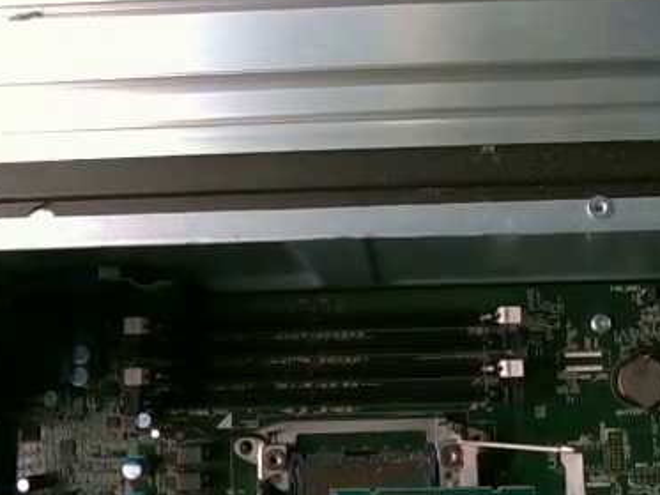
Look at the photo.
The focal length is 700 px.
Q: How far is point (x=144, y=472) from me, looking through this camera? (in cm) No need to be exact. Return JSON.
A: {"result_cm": 28}
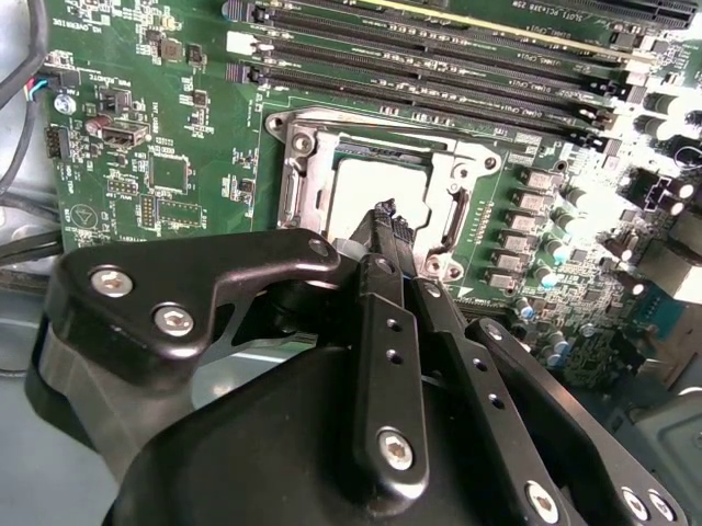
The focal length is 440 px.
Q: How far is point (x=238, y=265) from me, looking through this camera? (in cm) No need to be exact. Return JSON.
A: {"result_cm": 9}
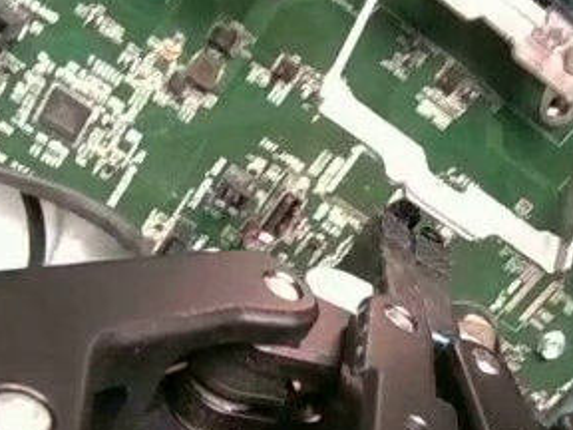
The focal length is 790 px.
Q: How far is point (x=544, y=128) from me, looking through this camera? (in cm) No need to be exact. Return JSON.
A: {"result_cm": 20}
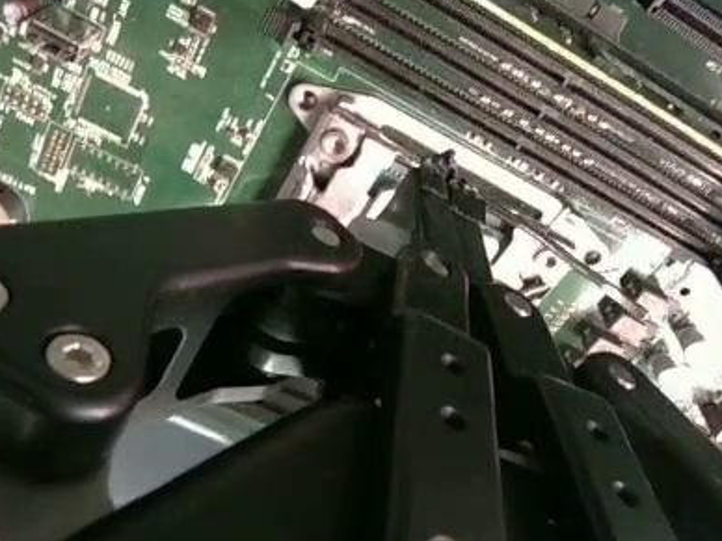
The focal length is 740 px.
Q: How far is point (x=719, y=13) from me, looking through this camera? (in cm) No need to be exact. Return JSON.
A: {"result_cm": 17}
